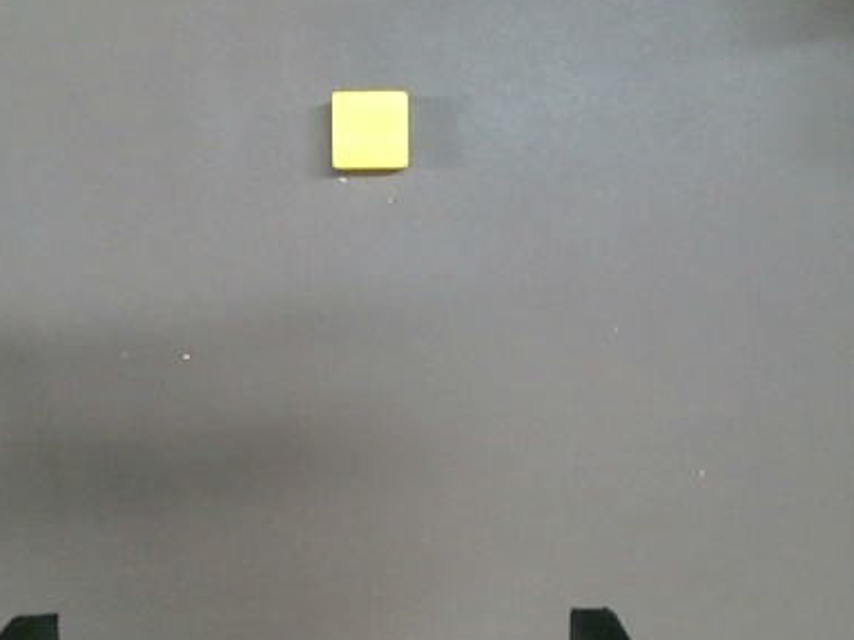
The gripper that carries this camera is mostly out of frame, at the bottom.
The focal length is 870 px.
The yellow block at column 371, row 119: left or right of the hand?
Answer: Right
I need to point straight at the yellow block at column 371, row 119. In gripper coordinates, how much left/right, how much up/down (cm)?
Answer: Right 1.3 cm, up 13.9 cm
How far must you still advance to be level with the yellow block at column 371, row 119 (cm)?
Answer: 41.9 cm
